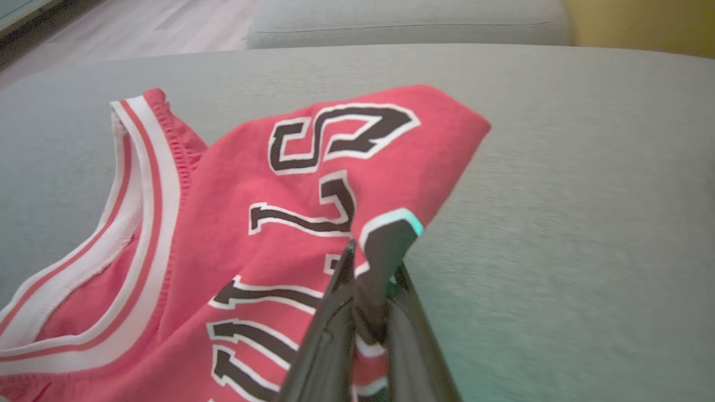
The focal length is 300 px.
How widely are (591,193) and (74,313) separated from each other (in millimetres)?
329

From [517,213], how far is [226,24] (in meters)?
1.723

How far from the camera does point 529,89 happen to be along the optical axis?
285 mm

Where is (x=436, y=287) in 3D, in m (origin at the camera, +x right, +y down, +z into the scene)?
(0.045, 0.050, 0.168)

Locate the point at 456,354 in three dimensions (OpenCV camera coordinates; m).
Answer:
(0.051, 0.079, 0.147)

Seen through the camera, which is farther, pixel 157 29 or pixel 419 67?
pixel 157 29

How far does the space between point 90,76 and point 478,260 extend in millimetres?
544

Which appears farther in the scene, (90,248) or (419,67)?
(419,67)

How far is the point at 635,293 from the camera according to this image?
15.4cm

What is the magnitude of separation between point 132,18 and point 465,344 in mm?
2356

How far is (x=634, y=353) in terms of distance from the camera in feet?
0.449

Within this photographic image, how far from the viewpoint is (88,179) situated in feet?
0.850

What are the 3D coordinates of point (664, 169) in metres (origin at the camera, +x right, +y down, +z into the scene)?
(0.227, -0.024, 0.207)

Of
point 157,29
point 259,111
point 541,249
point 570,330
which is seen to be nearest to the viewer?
point 570,330

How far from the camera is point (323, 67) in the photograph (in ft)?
1.151

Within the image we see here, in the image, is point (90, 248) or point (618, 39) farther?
point (618, 39)

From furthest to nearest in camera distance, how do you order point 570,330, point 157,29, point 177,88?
point 157,29
point 177,88
point 570,330

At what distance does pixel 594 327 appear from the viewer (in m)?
0.146

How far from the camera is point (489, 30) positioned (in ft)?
1.550

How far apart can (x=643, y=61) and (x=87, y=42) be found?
2.261 metres

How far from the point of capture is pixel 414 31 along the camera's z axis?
19.05 inches

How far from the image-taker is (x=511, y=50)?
0.349 meters

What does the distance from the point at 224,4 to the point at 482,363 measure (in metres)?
2.078
